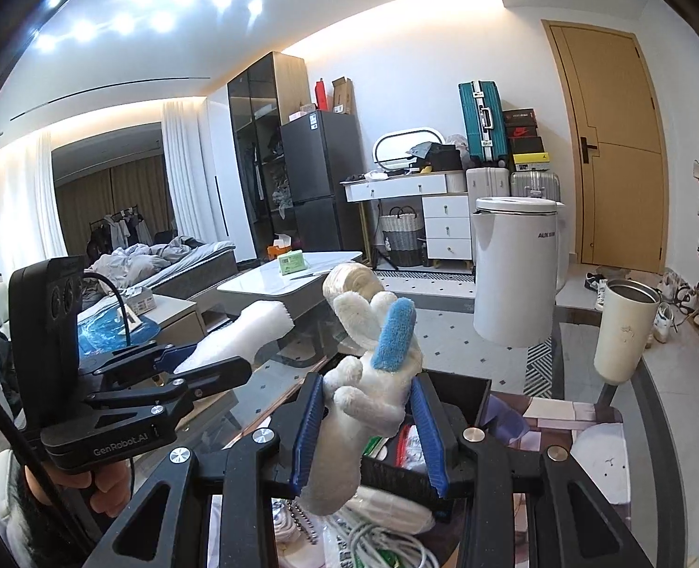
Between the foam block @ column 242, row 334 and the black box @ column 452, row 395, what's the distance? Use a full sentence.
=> Measured point to point, the foam block @ column 242, row 334 and the black box @ column 452, row 395 are 8.1 inches apart.
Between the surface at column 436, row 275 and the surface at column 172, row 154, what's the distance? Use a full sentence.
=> Measured point to point, the surface at column 436, row 275 and the surface at column 172, row 154 are 135.9 inches apart.
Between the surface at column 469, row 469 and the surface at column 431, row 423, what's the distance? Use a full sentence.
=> Measured point to point, the surface at column 469, row 469 and the surface at column 431, row 423 are 0.8 inches apart.
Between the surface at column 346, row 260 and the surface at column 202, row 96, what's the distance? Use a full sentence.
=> Measured point to point, the surface at column 346, row 260 and the surface at column 202, row 96 are 138.4 inches apart.
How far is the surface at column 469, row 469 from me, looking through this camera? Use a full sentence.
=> The estimated depth of the surface at column 469, row 469 from the camera is 2.4 inches.
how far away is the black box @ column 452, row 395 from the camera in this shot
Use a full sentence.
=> From where the picture was taken, the black box @ column 452, row 395 is about 10.2 inches away.
